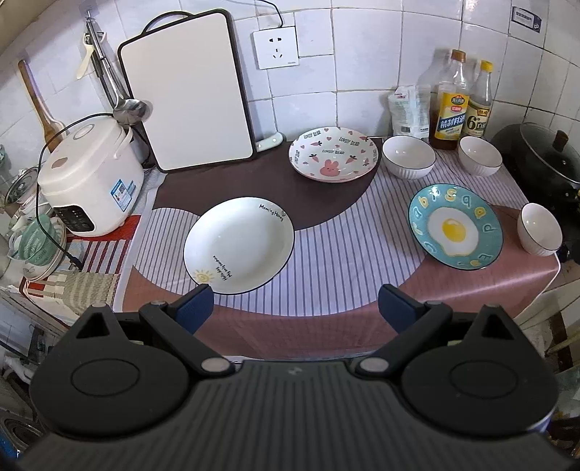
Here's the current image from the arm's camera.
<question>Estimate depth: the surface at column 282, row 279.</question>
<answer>46.3 cm.</answer>
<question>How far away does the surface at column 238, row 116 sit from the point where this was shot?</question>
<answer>63.1 cm.</answer>
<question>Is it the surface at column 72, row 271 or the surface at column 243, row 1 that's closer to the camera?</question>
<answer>The surface at column 243, row 1.</answer>
